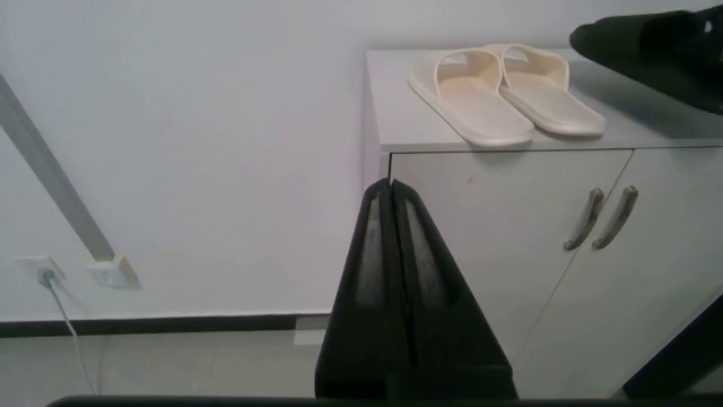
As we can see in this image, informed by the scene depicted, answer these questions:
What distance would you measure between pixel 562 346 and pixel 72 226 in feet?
2.705

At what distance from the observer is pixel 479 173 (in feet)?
1.075

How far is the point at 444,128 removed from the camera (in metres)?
0.322

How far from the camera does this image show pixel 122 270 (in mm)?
708

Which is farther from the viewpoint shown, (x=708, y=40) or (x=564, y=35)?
(x=564, y=35)

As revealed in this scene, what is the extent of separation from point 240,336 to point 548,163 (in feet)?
2.568

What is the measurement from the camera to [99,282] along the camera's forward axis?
725 millimetres

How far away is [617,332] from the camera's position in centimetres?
53.9

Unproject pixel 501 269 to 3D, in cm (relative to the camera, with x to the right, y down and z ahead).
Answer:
(16.3, 7.0, 42.3)

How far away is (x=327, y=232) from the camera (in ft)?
2.270

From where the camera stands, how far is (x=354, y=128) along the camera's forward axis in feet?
1.842

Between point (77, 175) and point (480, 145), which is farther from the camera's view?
point (77, 175)

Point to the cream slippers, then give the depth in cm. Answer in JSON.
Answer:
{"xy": [508, 85], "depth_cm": 35.9}

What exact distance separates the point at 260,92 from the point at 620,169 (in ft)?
1.455

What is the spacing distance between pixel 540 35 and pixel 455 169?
0.326m

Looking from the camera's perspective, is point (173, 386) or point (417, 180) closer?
point (417, 180)

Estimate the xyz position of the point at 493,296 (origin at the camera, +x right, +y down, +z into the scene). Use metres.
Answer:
(0.167, 0.109, 0.459)

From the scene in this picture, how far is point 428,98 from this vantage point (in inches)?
13.89
